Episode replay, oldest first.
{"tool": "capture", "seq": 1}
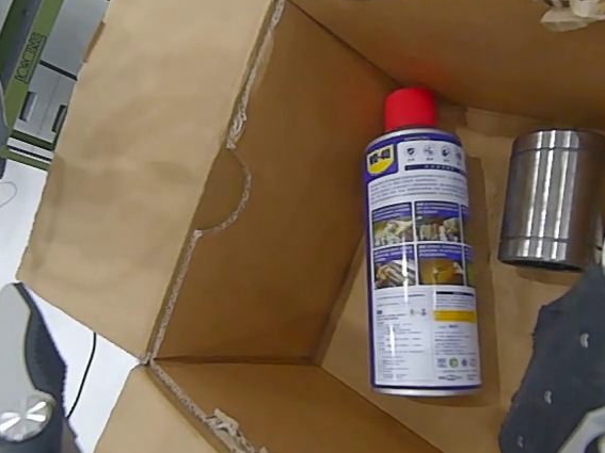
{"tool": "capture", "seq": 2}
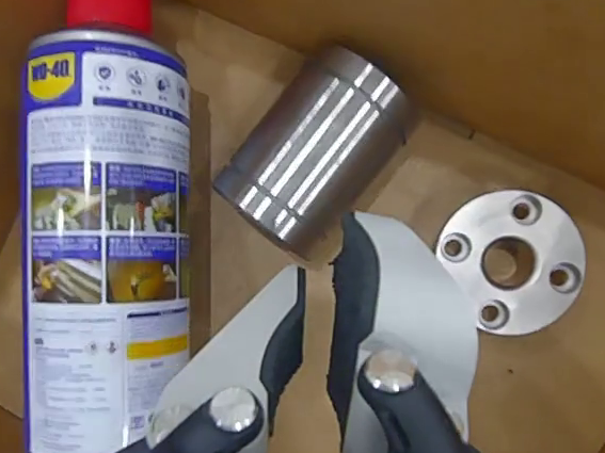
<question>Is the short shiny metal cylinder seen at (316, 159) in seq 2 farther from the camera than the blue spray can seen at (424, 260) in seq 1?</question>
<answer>No.</answer>
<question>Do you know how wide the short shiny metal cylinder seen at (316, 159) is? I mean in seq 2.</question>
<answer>Around 4.7 centimetres.</answer>
